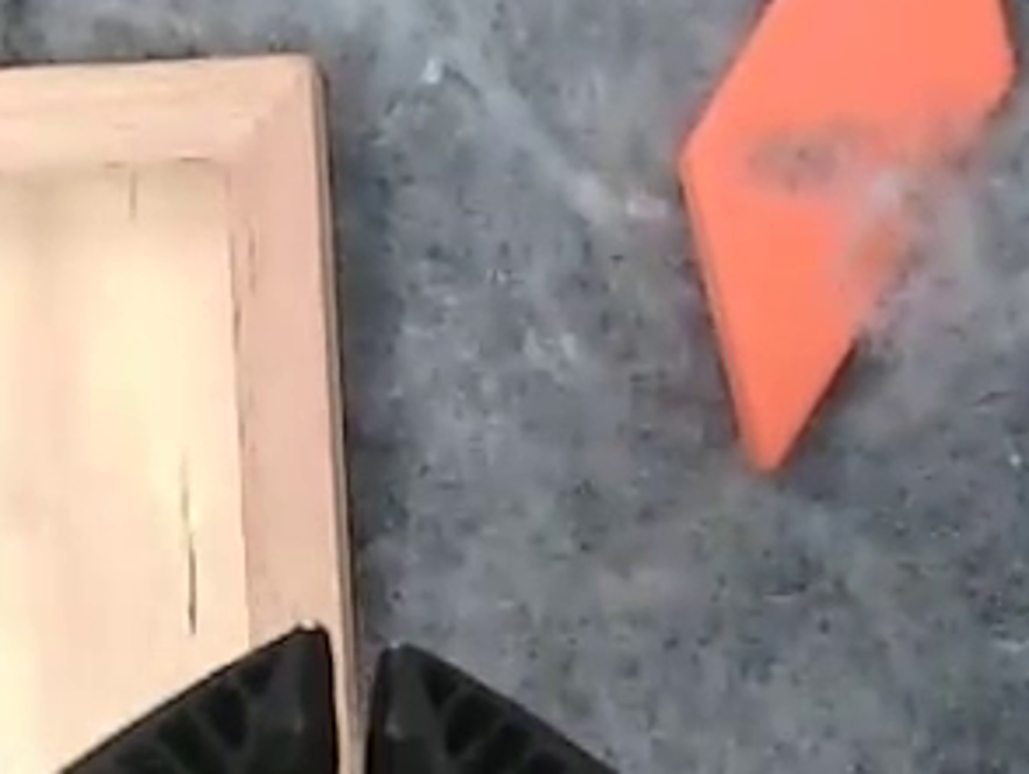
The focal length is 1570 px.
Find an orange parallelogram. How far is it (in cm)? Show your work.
Position in the image: (873, 68)
Opposite edges: (746, 47), (946, 169)
Apparent span = √((946 - 746)² + (169 - 47)²) = 234 px
Real span ≈ 2.4 cm
Distance = focal length · real span / apparent span = 1570 · 2.4 / 234 = 16.1 cm
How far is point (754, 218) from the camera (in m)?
0.165
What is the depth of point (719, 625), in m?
0.172
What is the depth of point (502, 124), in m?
0.170
